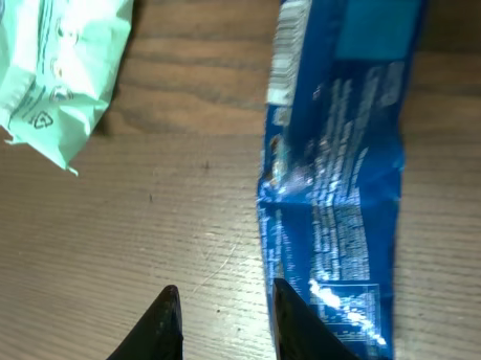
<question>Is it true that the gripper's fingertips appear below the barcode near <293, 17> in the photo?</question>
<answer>yes</answer>
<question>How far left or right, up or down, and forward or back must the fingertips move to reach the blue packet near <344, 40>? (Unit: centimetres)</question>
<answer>right 4.2, up 6.9, forward 5.0</answer>
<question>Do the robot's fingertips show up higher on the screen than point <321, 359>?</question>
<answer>yes</answer>
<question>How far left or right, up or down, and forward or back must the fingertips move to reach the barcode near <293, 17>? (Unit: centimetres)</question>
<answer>right 2.6, up 7.6, forward 5.7</answer>
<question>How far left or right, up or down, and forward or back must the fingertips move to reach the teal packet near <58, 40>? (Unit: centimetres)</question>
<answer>left 7.1, up 6.8, forward 9.2</answer>
